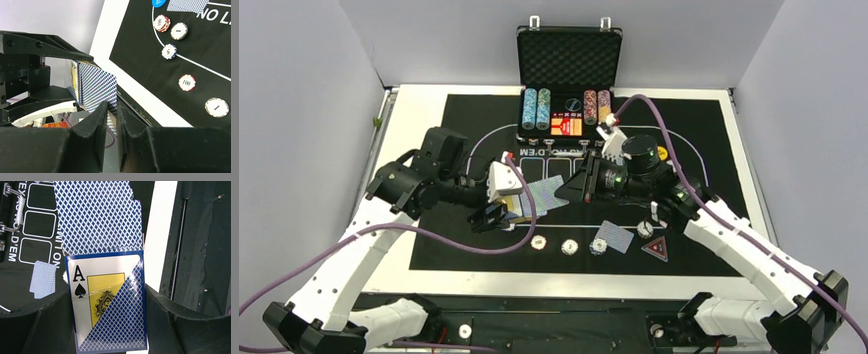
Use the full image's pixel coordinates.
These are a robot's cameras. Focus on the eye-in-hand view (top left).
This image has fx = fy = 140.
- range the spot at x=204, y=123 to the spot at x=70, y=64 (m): 0.31
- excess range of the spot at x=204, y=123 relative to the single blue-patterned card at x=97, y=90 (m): 0.15
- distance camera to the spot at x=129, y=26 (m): 0.50
